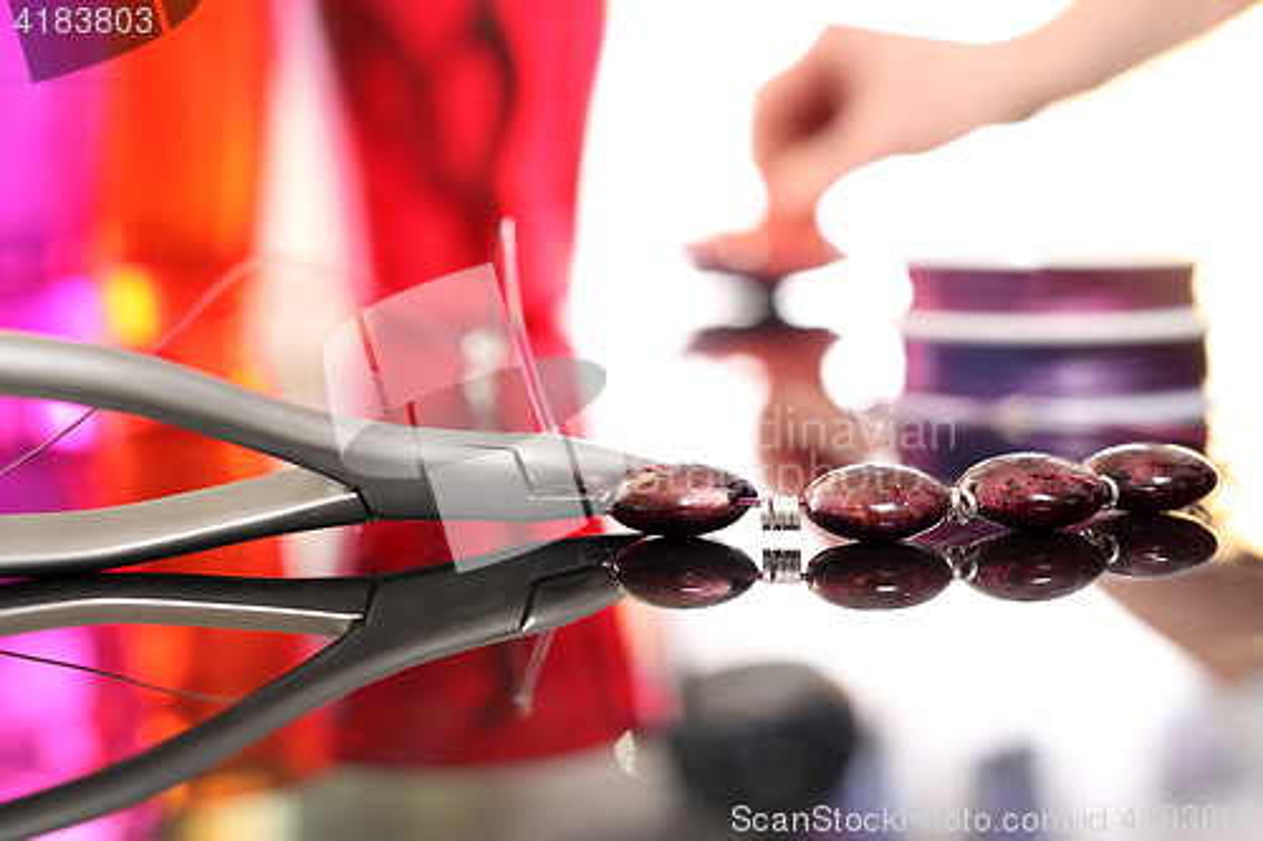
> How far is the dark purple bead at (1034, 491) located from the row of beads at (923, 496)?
1.4 cm
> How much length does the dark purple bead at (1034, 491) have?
1.8 cm
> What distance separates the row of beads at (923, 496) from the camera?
17.1 cm
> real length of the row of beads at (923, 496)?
7.3 cm
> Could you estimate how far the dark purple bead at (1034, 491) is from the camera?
17.4 cm
